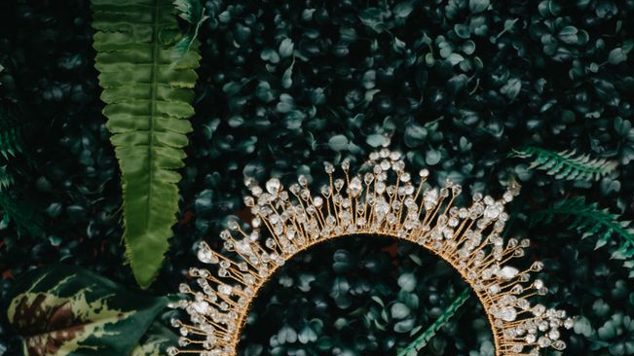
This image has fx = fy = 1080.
Tell me the distance between the dark green foliage at 631,258 and the bejewelled headband at 398,221. (Unit: cm) Roughly is fine. Measured point to point, the dark green foliage at 631,258 and the bejewelled headband at 398,221 are 13 cm apart.
Along the viewing direction, how far away is the dark green foliage at 631,258 in cm? Roughly is fine. The camera sees the dark green foliage at 631,258 at a depth of 59 cm.
